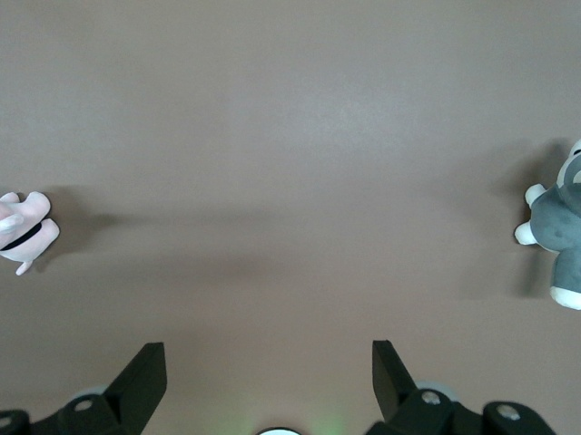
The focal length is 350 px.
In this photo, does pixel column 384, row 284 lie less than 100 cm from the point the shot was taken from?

Yes.

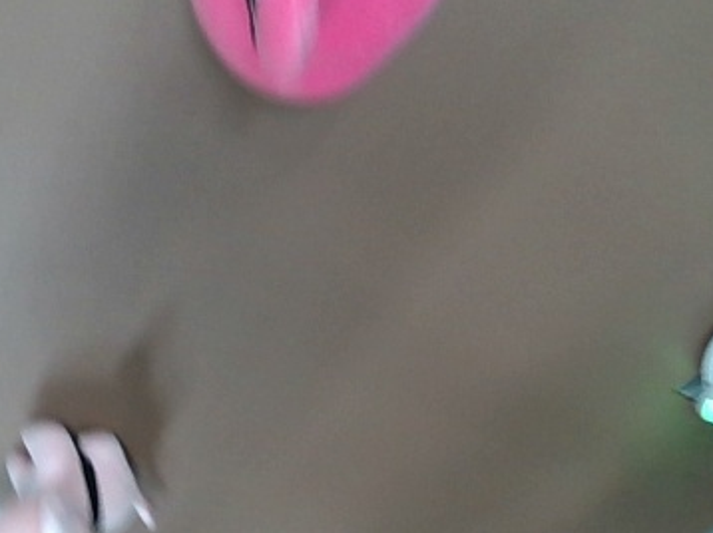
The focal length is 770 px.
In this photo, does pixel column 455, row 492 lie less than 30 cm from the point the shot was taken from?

No.

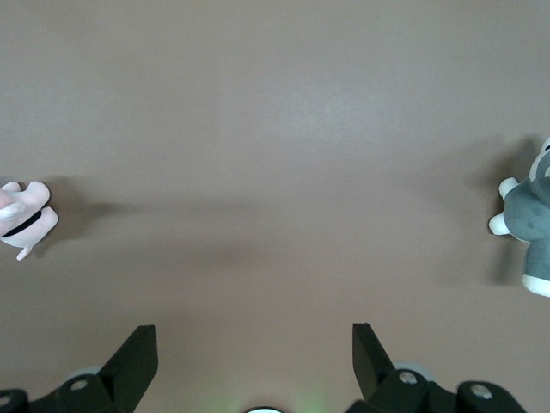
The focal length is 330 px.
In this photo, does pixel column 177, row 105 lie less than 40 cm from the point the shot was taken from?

No.

